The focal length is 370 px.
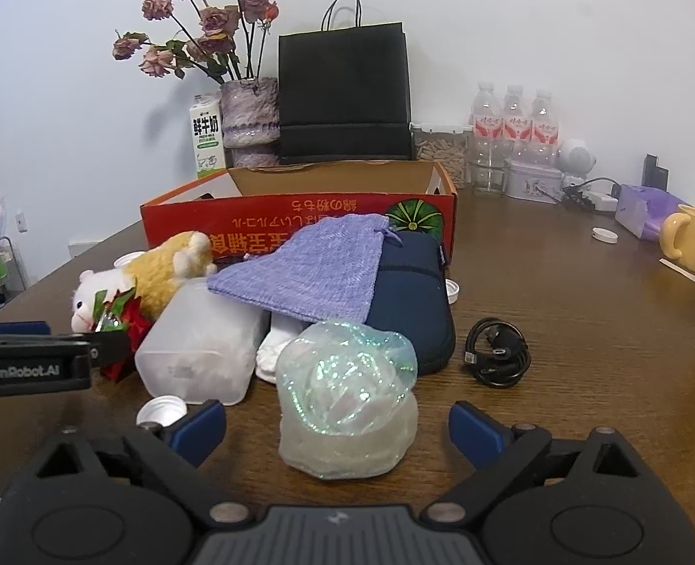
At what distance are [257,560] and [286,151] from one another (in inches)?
29.72

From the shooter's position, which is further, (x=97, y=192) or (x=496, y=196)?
(x=97, y=192)

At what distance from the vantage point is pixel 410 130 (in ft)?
2.122

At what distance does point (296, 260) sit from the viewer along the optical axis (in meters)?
0.288

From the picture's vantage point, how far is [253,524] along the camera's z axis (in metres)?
0.050

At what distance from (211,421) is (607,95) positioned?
0.914m

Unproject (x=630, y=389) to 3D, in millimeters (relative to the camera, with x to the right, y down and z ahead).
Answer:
(185, 64, 181)

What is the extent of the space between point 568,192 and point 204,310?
68.0cm

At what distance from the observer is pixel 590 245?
409mm

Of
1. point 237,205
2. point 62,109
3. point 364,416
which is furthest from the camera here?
point 62,109

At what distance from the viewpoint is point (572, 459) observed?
0.074m

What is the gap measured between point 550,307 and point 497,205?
0.340 meters

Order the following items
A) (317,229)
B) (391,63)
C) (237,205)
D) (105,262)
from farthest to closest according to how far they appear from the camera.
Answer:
1. (391,63)
2. (105,262)
3. (237,205)
4. (317,229)

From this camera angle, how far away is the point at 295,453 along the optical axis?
0.134 m

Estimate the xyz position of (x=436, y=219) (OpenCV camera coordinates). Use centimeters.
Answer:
(7.9, -5.7, 32.3)

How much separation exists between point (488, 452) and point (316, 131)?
69.6cm

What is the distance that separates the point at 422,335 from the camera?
208 millimetres

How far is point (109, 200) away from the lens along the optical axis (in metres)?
1.015

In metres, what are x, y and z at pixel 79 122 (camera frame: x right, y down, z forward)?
(-0.881, -0.562, 0.910)

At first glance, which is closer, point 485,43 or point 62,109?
point 485,43

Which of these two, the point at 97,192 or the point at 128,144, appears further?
the point at 97,192

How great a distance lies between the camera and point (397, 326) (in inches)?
8.31

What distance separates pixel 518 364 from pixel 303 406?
0.137m
